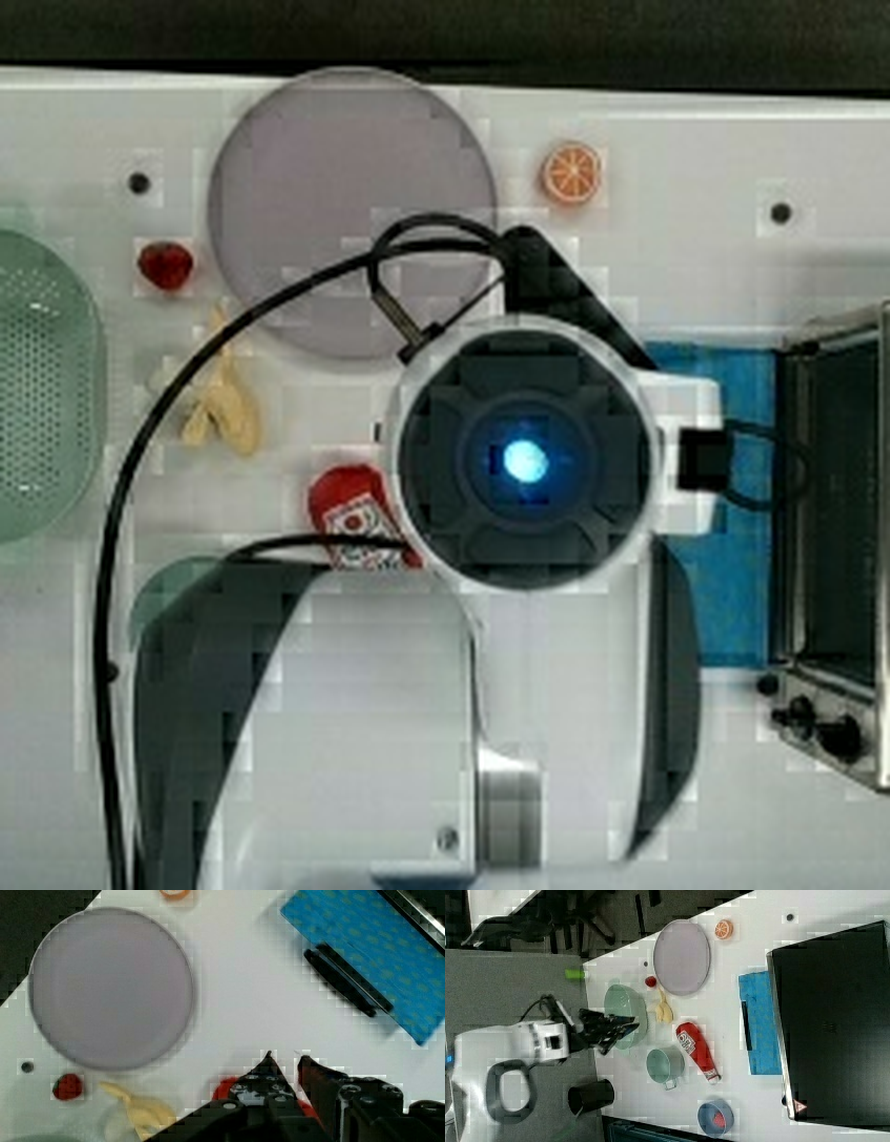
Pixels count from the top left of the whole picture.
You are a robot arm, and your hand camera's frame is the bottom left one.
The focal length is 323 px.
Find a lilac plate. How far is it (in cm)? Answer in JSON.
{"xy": [110, 986], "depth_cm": 48.1}
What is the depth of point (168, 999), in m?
0.486
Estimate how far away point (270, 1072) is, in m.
0.144
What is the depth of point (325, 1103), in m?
0.141
